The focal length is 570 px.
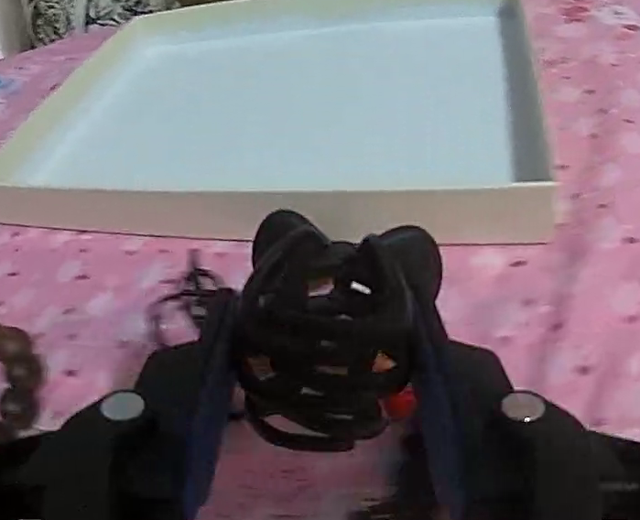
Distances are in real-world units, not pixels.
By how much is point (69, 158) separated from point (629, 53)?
36.6 cm

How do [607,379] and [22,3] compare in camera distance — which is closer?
[607,379]

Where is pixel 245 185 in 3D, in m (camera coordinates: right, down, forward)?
(-0.039, -0.039, 0.297)

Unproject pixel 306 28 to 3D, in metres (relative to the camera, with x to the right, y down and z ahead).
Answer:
(-0.010, -0.170, 0.394)

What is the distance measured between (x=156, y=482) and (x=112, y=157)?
0.31 meters

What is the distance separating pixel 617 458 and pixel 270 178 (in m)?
0.25

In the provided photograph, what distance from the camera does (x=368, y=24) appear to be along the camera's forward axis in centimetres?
37.5

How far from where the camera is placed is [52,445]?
7.0cm

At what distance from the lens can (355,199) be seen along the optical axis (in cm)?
22.5

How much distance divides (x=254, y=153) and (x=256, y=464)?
19.0 cm

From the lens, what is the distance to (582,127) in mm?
259

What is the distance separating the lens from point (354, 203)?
0.23 meters

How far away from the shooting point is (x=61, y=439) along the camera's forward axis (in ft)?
0.23

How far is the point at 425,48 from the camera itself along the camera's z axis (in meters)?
0.34

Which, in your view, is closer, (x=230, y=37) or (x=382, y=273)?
(x=382, y=273)

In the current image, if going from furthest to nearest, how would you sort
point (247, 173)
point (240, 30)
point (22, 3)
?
point (22, 3) → point (240, 30) → point (247, 173)

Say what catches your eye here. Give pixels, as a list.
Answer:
- empty white tray (264,208)

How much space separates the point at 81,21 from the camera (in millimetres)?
719
